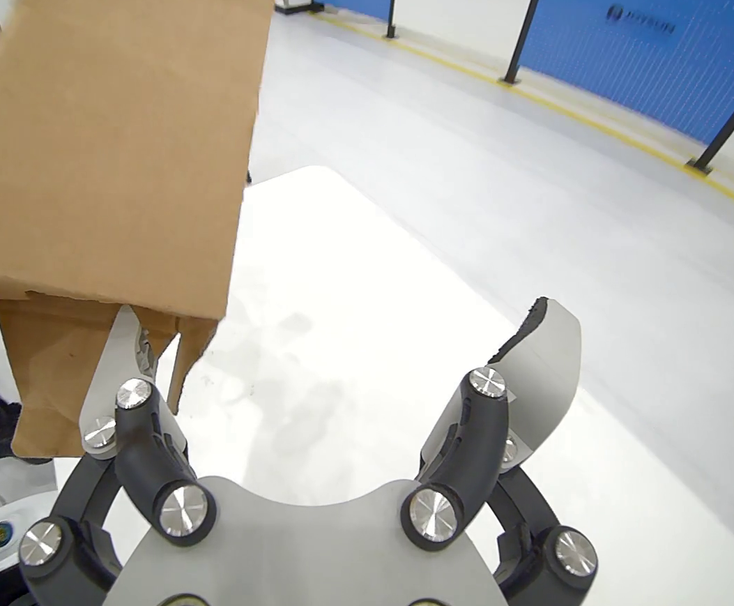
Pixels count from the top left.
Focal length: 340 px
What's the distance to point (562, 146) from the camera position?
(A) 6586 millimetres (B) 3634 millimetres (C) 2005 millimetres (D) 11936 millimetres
(C) 2005 millimetres
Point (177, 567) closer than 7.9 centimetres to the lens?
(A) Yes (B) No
(A) Yes
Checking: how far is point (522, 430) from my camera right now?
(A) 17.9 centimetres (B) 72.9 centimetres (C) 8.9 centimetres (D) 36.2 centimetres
(C) 8.9 centimetres
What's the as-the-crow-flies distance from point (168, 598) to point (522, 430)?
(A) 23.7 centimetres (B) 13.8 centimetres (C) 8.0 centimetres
(C) 8.0 centimetres
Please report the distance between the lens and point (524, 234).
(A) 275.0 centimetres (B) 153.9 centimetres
(B) 153.9 centimetres
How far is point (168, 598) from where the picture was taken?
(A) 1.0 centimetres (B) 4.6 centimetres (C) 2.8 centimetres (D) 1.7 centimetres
(B) 4.6 centimetres
